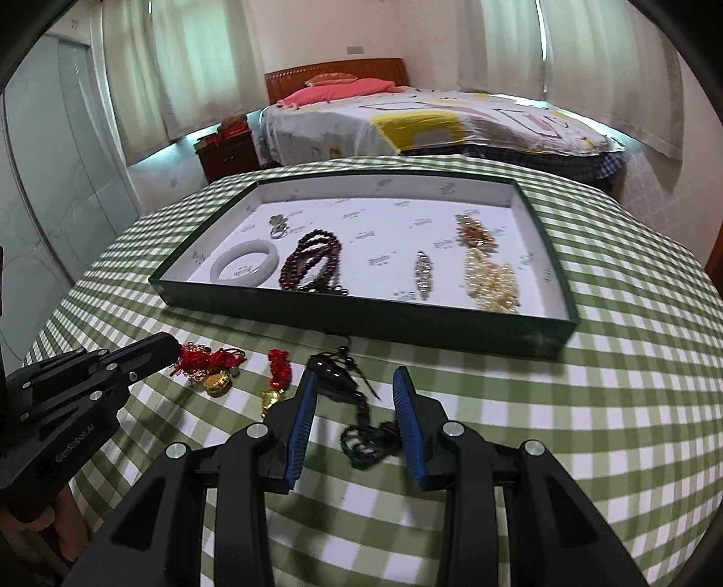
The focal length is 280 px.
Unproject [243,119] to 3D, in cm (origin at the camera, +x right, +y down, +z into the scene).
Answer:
(-85.2, -148.4, 165.9)

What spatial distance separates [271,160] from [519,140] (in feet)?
7.015

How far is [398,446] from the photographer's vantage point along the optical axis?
4.73 inches

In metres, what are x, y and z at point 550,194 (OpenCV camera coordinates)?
(0.265, -0.155, 0.278)

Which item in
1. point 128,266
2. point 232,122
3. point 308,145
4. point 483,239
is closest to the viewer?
point 483,239

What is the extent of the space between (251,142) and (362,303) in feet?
7.219

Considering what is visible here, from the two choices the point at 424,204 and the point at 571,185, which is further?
the point at 571,185

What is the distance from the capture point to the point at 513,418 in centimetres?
12.0

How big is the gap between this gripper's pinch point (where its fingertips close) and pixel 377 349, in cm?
4.0

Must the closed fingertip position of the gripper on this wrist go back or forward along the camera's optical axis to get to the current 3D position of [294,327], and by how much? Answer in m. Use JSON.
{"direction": "forward", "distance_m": 0.057}

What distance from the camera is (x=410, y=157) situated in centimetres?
45.9

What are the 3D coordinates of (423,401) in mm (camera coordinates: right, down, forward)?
(25, 32, 93)

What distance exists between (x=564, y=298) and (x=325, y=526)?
179mm

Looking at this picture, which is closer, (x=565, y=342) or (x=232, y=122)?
(x=565, y=342)

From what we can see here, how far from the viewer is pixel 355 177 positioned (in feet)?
0.982

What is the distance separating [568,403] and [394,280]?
0.147m

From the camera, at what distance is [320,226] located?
0.276 m

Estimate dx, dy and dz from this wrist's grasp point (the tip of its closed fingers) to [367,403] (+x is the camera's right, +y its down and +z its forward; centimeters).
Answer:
(0.6, 1.0, 0.5)

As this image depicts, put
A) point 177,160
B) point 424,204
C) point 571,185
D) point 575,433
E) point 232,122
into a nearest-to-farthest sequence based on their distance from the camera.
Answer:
point 575,433
point 424,204
point 571,185
point 232,122
point 177,160

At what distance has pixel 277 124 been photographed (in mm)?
1316

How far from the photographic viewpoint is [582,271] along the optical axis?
183 mm

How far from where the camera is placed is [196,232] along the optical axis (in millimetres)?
256

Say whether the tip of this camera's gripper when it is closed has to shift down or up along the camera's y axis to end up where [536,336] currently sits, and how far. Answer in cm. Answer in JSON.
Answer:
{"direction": "up", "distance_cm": 2.2}

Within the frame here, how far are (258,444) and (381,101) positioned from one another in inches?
41.33

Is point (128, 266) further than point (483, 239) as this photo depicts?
Yes

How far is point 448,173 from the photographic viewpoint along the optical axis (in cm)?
26.5

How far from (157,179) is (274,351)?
8.765ft
